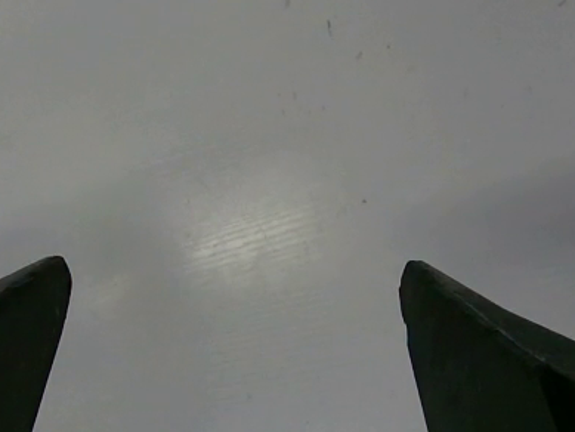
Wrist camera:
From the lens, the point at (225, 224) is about 418 millimeters away.
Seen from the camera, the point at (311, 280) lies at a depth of 405 millimeters.
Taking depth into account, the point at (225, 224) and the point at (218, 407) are 134 millimeters apart.
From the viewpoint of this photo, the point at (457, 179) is 382 millimeters away.
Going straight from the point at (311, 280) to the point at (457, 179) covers 118 millimeters.
